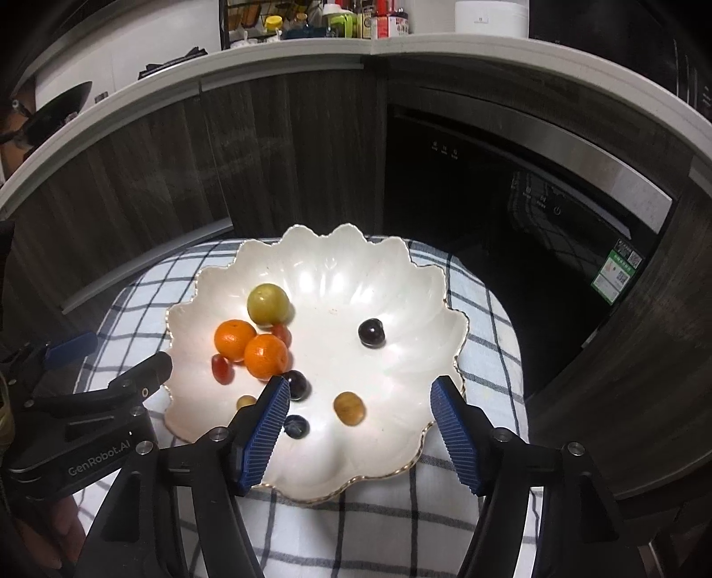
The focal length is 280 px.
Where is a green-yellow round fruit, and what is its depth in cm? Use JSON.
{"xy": [268, 303], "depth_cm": 27.1}
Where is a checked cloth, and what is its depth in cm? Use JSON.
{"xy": [484, 337], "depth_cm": 28.4}
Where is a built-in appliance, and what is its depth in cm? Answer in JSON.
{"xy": [511, 187], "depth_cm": 35.3}
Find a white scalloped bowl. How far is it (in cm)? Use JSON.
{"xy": [400, 306], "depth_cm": 28.6}
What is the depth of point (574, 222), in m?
0.28
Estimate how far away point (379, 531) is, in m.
0.16
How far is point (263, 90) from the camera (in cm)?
40.2
